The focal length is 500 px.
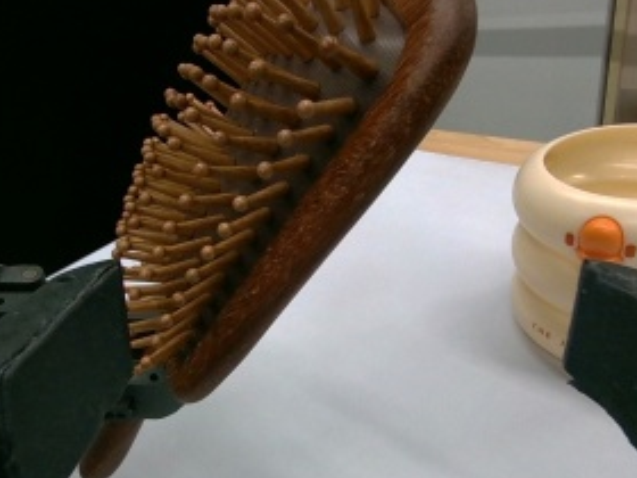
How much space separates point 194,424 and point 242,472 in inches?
1.82

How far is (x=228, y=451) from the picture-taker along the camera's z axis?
0.840 feet

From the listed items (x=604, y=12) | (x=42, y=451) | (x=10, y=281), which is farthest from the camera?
(x=604, y=12)

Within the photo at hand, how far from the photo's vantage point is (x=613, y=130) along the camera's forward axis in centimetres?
26.1

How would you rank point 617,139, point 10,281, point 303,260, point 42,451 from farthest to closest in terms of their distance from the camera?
point 617,139, point 10,281, point 303,260, point 42,451

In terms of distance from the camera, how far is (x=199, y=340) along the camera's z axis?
0.414ft

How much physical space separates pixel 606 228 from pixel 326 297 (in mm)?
190

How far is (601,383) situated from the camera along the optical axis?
8.8cm

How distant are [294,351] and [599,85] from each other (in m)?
1.340

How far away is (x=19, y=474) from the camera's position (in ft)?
0.198

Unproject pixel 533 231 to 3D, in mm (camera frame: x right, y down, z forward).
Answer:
(103, -4, 239)

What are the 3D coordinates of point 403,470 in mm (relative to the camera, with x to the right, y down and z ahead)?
(40, 109, 231)

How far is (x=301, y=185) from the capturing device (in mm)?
113

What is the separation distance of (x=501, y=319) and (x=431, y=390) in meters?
0.069

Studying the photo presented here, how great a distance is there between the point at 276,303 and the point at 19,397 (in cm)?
5.8

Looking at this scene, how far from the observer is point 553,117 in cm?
142.8

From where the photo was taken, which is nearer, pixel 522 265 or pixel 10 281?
pixel 10 281

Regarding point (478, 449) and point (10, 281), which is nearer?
point (10, 281)

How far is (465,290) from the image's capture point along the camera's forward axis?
1.083ft

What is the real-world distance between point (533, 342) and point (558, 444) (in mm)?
66

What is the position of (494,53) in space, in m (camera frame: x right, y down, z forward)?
(0.504, -0.531, 1.439)

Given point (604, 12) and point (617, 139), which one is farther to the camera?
point (604, 12)

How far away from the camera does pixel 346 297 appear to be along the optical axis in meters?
0.347
